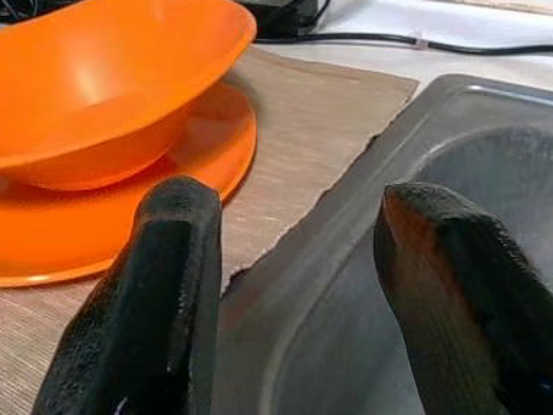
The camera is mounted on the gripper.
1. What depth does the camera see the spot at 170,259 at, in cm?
7.3
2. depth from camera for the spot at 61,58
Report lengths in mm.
354
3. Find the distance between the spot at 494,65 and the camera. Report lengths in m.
0.449
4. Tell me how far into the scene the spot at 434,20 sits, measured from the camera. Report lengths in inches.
19.0
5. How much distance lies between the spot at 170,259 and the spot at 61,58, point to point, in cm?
32.4
